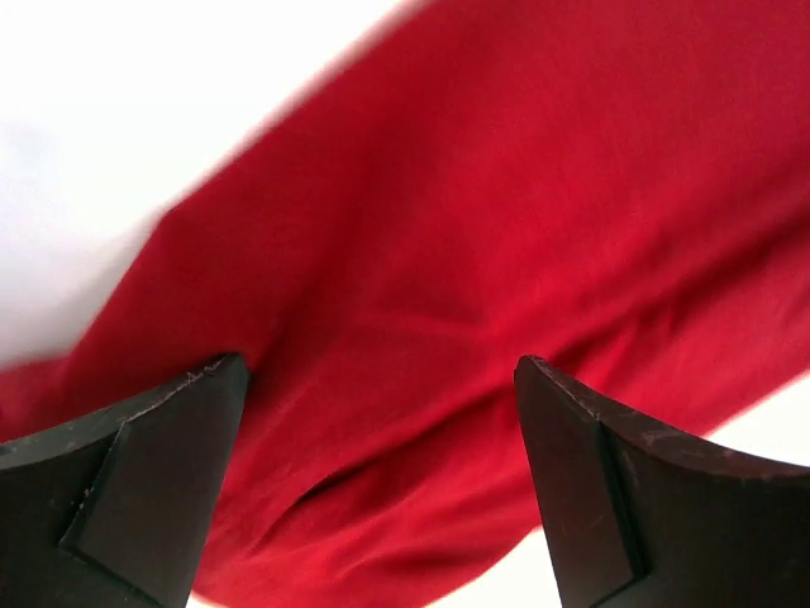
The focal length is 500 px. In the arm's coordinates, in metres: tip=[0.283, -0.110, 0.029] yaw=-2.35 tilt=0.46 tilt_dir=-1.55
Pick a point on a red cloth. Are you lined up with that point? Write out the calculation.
Red cloth: at (570, 183)
Where the gripper would land: (372, 354)
Gap right in the picture ~ 0.063 m
Gap up in the picture ~ 0.046 m
Picture right, in the arm's axes = (cos(yaw), sin(yaw)) = (cos(-2.35), sin(-2.35)) = (-0.703, -0.711)
Picture up, in the arm's axes = (-sin(yaw), cos(yaw)) = (0.711, -0.703)
Move = gap right * picture right + gap up * picture up = 0.063 * (-0.703, -0.711) + 0.046 * (0.711, -0.703) = (-0.012, -0.077) m
Target = tip + move = (0.283, -0.110) + (-0.012, -0.077) = (0.271, -0.187) m
Length of the move = sqrt((-0.012)**2 + (-0.077)**2) = 0.078 m
Lined up (within 0.02 m)? 0.078 >= 0.02, so no
